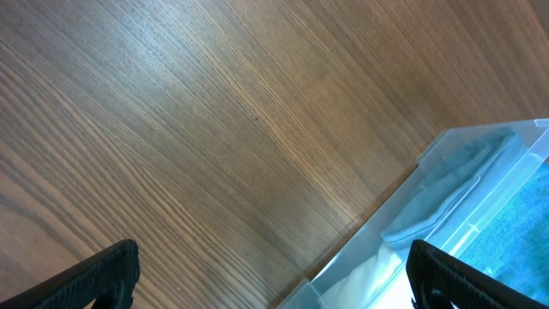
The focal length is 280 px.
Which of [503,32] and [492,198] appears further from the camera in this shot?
[503,32]

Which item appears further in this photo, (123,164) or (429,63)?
(429,63)

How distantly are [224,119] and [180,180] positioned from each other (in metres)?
0.08

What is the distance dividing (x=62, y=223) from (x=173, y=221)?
0.11 meters

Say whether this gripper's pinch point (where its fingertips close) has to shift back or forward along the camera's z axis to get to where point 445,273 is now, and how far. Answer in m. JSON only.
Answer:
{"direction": "back", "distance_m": 0.021}

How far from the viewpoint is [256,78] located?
0.30 meters

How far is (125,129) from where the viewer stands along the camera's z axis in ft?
0.91

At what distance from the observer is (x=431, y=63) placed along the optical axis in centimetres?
34.8

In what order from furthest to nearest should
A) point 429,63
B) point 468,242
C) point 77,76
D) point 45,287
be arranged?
point 429,63 > point 468,242 > point 77,76 > point 45,287

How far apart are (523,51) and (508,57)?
2.7cm

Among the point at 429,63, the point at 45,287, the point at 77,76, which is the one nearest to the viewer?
the point at 45,287

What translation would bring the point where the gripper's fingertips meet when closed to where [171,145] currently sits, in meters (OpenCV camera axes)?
(-0.107, -0.044, 0.195)

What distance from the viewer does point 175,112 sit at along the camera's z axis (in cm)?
28.7

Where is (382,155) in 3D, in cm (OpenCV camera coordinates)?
(13.3, 0.1, 34.7)

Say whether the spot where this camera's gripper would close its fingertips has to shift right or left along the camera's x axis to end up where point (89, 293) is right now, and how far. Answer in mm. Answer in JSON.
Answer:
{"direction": "left", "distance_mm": 47}

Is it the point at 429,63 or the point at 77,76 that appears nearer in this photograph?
the point at 77,76

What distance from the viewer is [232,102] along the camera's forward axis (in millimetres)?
299

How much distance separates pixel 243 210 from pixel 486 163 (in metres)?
0.26

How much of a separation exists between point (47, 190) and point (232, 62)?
223 millimetres

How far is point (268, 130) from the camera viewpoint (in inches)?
12.25

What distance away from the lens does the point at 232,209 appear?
0.31 m

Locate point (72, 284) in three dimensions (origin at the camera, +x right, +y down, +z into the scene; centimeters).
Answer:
(-4.8, 3.1, 6.5)

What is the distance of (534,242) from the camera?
30.5cm

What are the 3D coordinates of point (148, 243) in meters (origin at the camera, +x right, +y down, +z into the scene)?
(-0.135, 0.094, 0.296)

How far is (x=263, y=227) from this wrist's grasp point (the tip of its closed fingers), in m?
0.23

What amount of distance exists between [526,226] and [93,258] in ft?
1.30

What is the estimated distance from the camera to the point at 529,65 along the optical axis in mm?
383
